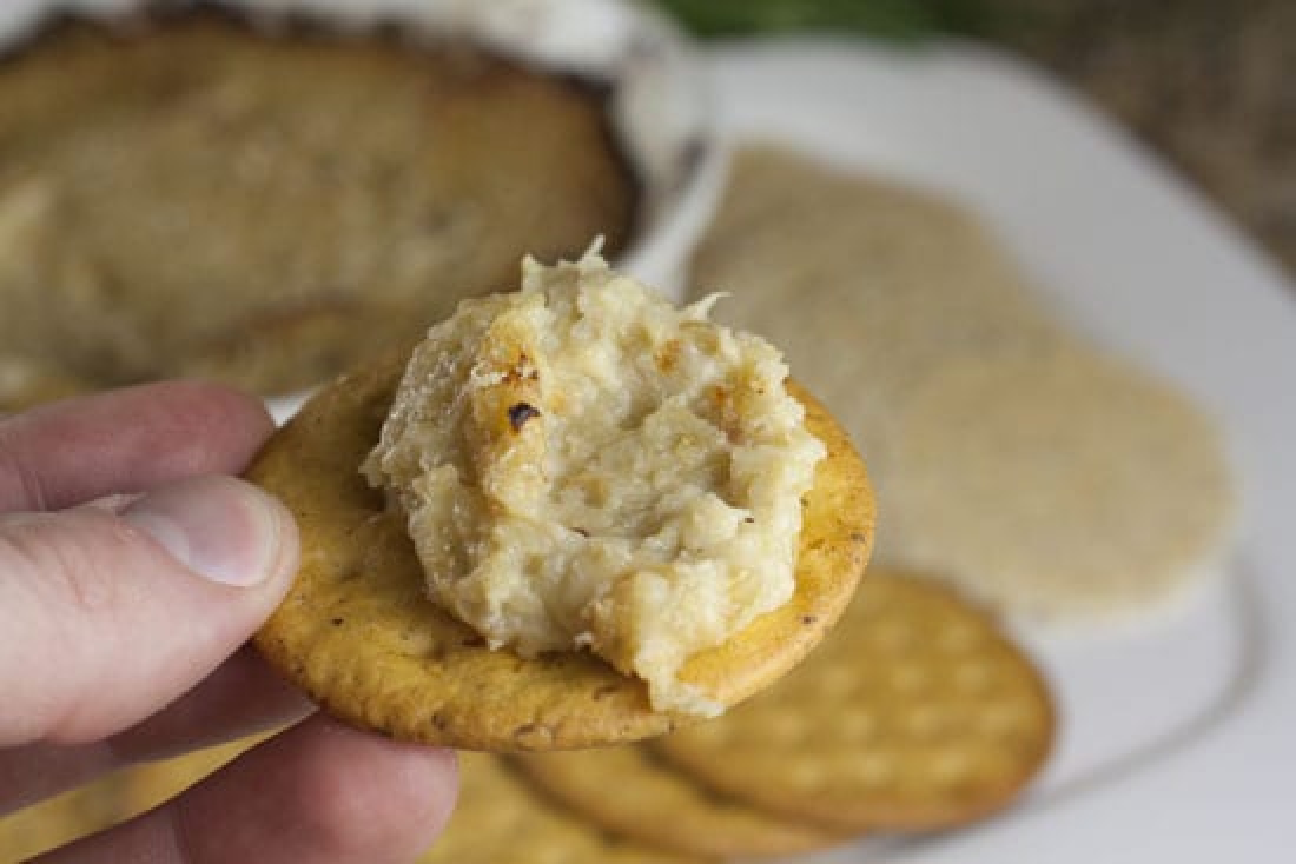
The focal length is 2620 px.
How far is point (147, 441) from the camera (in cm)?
27.9
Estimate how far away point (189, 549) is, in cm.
23.6
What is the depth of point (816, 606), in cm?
23.4
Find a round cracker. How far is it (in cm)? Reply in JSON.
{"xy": [444, 660], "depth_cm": 23.7}
